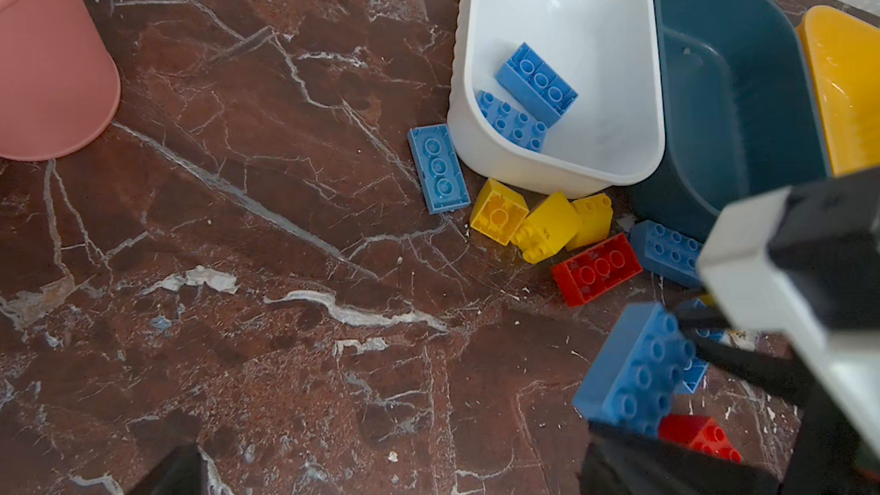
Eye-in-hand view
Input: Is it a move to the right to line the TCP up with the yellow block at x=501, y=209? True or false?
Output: true
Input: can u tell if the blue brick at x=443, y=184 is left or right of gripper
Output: right
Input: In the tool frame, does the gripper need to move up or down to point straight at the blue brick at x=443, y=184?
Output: down
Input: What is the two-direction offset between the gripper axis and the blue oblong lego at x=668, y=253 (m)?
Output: 0.23 m to the right, then 0.10 m down
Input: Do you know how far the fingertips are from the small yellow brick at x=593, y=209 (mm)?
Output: 298 mm
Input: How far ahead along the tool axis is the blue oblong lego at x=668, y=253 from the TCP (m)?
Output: 0.25 m
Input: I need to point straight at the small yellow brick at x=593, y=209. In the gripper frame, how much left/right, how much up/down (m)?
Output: 0.16 m to the right, then 0.06 m down
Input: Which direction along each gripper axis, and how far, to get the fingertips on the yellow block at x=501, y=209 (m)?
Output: 0.08 m to the right, then 0.06 m down, then 0.23 m forward
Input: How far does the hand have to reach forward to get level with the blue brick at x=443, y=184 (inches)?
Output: 10 in
